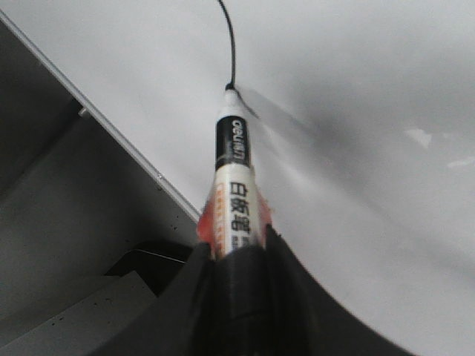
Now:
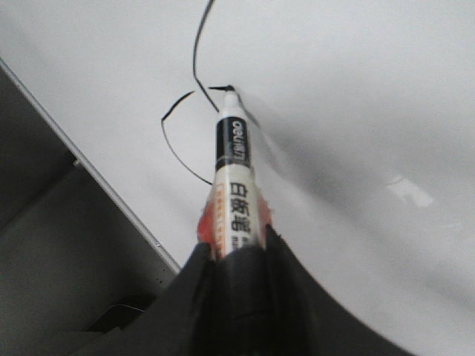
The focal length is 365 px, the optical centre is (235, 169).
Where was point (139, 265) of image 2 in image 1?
[153, 212]
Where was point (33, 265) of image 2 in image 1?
[49, 215]
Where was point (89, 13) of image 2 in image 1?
out of view
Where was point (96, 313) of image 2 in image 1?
[114, 259]
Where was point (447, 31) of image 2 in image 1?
out of view
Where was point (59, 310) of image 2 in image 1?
[77, 257]
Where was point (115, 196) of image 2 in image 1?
[112, 126]
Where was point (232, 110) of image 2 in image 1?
moved
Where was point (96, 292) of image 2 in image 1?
[112, 239]
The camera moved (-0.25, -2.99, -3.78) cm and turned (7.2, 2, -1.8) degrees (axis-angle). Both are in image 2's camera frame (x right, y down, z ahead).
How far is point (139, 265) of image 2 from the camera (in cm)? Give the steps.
Match in image 1: (153, 212)
Lens distortion: small
Without the rotation = (153, 212) rotated by (-7.2, -2, 1.8) degrees = (135, 257)
Shift in y = 257 - 265 = -8 px, too small to triangulate
Depth by eye ≈ 106.3 cm
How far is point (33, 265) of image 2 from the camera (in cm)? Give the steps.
Match in image 1: (49, 215)
Lens distortion: small
Without the rotation = (49, 215) rotated by (-7.2, -2, 1.8) degrees = (26, 258)
Shift in x = 26 - 33 = -7 px, too small to triangulate
Depth by eye ≈ 112.0 cm
